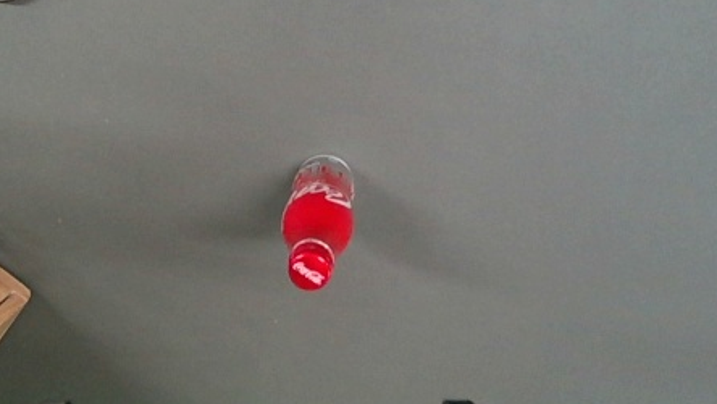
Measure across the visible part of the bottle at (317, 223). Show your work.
Physical size: about 4.9 cm
Edges: (283, 223), (352, 223)
Size in the image = 352 - 283 = 69 px
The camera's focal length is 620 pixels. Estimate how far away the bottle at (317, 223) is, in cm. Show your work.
Depth = focal length * physical size / size in the image = 620 * 4.9 / 69 = 44.0 cm
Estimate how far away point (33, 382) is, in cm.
65.5
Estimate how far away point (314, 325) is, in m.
0.601
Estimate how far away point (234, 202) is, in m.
0.568
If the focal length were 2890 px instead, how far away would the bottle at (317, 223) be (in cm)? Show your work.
Depth = focal length * physical size / size in the image = 2890 * 4.9 / 69 = 205.2 cm
